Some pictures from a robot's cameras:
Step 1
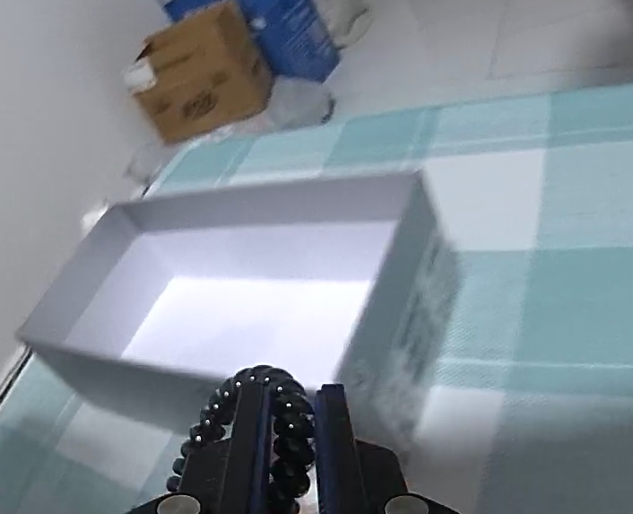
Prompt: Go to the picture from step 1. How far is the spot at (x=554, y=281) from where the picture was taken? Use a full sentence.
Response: The spot at (x=554, y=281) sits 21.3cm from the camera.

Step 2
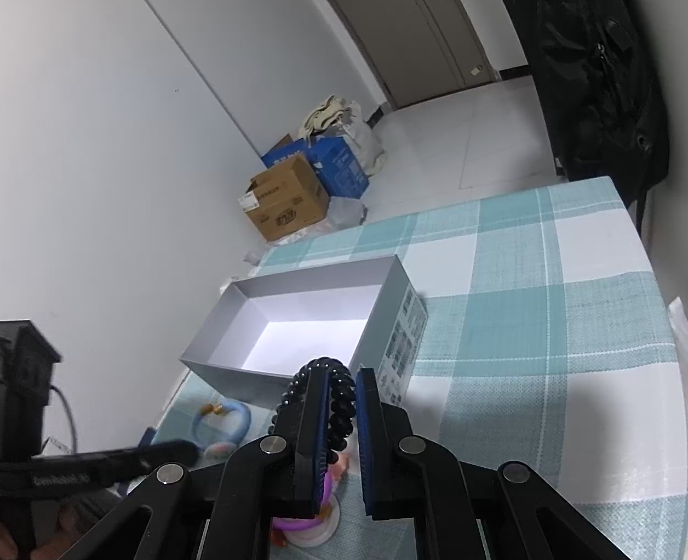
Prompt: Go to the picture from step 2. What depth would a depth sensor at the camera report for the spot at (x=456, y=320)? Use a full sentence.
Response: Measured from the camera, the spot at (x=456, y=320) is 23.1cm away.

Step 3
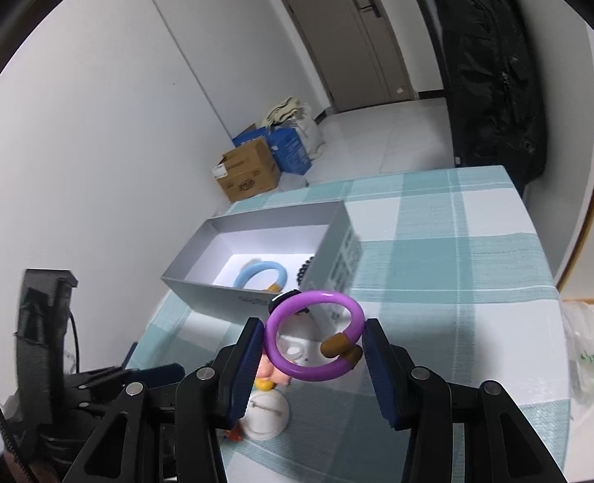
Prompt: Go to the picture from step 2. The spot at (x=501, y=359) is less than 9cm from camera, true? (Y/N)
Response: N

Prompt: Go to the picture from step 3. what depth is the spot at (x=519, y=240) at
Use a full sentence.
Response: Along the camera's viewing axis, the spot at (x=519, y=240) is 15.5cm out.

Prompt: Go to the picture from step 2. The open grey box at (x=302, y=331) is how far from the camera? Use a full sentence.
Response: The open grey box at (x=302, y=331) appears at a camera distance of 31.0cm.

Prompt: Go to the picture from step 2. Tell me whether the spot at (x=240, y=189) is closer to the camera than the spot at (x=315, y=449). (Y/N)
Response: N

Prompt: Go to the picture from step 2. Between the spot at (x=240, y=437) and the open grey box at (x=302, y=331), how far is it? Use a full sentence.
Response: The 3D distance between the open grey box at (x=302, y=331) and the spot at (x=240, y=437) comes to 11.2cm.

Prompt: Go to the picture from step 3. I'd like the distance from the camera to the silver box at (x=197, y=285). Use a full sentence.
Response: Looking through the camera, the silver box at (x=197, y=285) is about 20.0cm away.

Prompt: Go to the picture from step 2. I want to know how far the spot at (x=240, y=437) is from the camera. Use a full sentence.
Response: In camera coordinates, the spot at (x=240, y=437) has a depth of 24.8cm.

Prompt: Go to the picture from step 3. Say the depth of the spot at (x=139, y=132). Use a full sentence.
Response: The distance from the camera to the spot at (x=139, y=132) is 85.9cm.

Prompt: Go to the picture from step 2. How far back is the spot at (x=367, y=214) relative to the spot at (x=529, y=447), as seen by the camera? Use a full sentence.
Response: Depth-wise, the spot at (x=367, y=214) exceeds the spot at (x=529, y=447) by 119.8cm.

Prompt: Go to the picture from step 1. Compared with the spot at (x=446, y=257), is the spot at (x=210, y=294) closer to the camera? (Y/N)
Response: N

